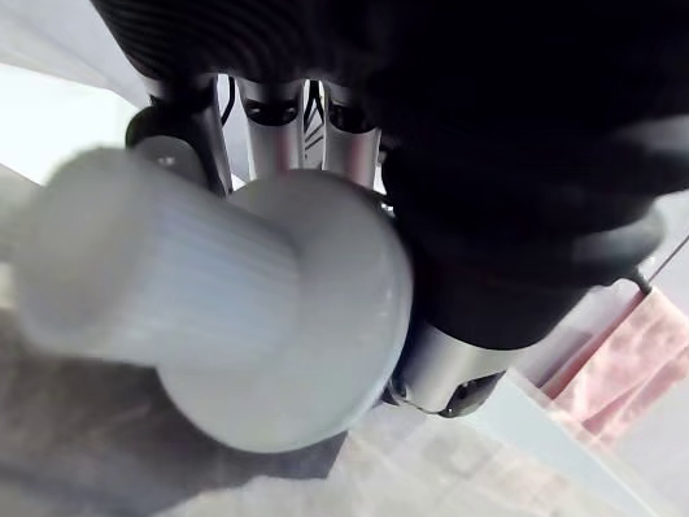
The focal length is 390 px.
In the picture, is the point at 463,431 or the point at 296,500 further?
the point at 463,431

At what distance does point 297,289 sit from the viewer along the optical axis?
65 mm

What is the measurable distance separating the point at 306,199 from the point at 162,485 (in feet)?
0.159

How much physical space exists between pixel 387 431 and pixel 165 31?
0.371ft

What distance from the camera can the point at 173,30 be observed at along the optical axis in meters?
0.068

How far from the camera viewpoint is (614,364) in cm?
76.6

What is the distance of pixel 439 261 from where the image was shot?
0.214 ft

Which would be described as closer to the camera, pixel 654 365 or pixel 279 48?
pixel 279 48

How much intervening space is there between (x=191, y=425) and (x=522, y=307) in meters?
0.066

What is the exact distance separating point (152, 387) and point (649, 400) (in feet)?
3.577

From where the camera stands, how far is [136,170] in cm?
5.3

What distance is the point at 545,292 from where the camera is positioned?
0.063m

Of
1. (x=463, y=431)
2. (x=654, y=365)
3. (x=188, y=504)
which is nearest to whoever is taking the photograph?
(x=188, y=504)

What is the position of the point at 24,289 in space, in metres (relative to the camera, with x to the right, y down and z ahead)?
(-0.044, 0.004, 0.056)

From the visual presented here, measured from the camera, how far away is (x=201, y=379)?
64mm

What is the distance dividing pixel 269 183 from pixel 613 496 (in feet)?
0.763

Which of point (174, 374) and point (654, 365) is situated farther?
point (654, 365)

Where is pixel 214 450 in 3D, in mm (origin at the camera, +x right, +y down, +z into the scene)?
(-25, 38, 78)

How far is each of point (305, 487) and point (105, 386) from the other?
4.6cm

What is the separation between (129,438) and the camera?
0.196 ft

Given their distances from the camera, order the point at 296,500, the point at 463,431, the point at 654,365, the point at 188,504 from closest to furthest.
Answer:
the point at 188,504 < the point at 296,500 < the point at 463,431 < the point at 654,365

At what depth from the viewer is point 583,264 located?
0.061 meters

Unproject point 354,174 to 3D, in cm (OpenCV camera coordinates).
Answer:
(0.3, -2.8, 13.0)
